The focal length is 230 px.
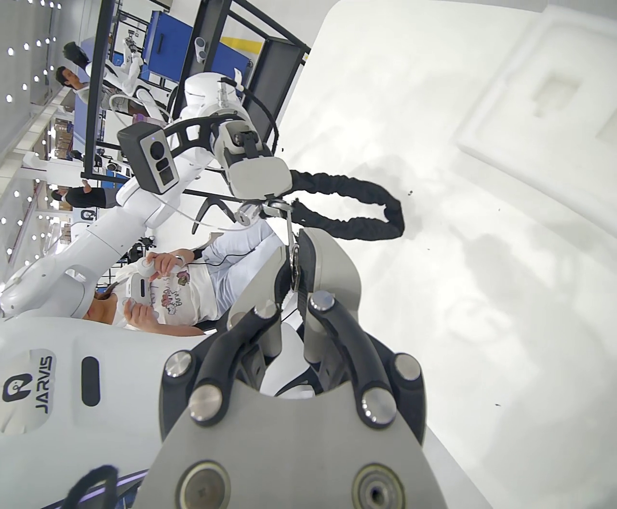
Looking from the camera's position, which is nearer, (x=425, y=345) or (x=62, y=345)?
(x=62, y=345)

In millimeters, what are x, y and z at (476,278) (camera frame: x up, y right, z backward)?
(-49, 265, -337)

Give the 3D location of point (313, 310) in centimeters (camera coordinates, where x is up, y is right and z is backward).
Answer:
(-2.4, 0.4, -8.6)

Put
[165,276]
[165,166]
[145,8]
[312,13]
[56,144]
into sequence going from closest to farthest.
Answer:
[165,166] < [165,276] < [312,13] < [145,8] < [56,144]

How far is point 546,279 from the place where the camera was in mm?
277

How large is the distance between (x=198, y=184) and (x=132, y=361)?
9.602 ft

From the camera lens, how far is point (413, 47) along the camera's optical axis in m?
0.40

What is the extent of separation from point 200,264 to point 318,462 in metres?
1.03

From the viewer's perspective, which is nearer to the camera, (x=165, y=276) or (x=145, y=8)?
(x=165, y=276)

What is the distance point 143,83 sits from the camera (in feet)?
7.96

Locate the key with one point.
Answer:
[289,231]

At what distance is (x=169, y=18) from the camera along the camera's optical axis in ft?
4.63

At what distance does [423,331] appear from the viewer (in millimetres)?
391

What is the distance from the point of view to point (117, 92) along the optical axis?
2.49 m

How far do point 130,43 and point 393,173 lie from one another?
10.784ft

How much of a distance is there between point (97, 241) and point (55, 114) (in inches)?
200.89

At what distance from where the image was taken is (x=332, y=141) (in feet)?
1.78

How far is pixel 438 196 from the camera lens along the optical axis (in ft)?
1.24
